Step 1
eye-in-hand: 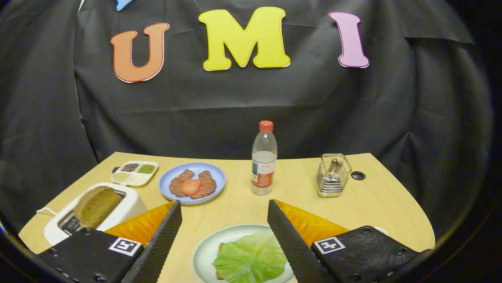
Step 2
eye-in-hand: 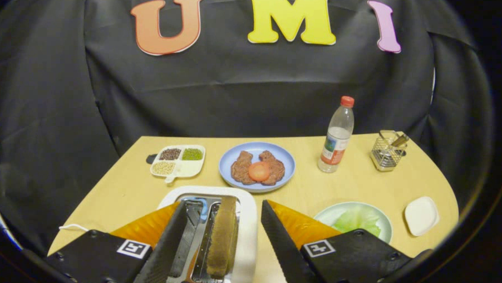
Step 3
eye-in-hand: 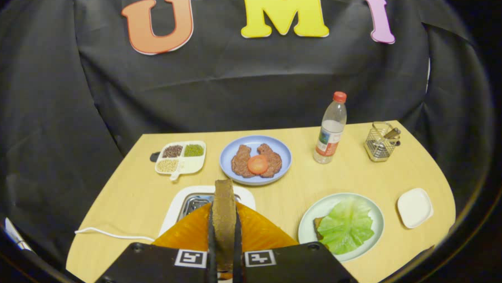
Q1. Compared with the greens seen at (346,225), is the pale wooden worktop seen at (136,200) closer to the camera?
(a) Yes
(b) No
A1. (b) No

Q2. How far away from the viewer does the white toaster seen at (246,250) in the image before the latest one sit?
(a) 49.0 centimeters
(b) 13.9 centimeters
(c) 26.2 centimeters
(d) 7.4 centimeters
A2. (b) 13.9 centimeters

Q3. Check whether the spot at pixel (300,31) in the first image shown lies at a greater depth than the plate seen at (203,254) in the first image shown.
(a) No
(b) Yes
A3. (b) Yes

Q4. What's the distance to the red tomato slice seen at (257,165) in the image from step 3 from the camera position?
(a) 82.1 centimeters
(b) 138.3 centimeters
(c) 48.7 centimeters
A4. (c) 48.7 centimeters

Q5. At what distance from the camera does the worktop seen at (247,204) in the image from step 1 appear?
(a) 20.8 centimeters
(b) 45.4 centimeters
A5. (b) 45.4 centimeters

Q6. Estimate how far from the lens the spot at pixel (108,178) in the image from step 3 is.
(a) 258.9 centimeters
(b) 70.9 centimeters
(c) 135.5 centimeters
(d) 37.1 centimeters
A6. (b) 70.9 centimeters

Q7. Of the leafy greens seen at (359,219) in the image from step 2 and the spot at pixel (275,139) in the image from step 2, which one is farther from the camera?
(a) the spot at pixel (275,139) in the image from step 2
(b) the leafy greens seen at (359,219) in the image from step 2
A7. (a) the spot at pixel (275,139) in the image from step 2

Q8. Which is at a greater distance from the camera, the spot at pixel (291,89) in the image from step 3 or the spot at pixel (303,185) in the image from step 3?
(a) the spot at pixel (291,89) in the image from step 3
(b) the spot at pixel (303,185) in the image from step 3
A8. (a) the spot at pixel (291,89) in the image from step 3

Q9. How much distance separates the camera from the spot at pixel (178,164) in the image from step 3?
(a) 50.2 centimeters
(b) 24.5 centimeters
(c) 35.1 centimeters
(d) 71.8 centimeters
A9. (a) 50.2 centimeters

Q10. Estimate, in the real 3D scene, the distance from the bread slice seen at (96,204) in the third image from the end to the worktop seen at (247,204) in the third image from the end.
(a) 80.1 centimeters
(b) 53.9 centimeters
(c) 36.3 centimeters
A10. (c) 36.3 centimeters

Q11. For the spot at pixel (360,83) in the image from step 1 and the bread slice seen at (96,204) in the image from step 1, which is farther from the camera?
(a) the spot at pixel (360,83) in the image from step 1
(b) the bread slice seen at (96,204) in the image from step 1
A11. (a) the spot at pixel (360,83) in the image from step 1

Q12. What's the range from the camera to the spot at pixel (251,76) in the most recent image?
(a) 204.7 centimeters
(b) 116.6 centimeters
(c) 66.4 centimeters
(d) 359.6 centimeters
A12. (c) 66.4 centimeters

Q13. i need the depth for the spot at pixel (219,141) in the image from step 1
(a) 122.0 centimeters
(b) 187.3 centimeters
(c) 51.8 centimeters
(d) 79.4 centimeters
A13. (d) 79.4 centimeters

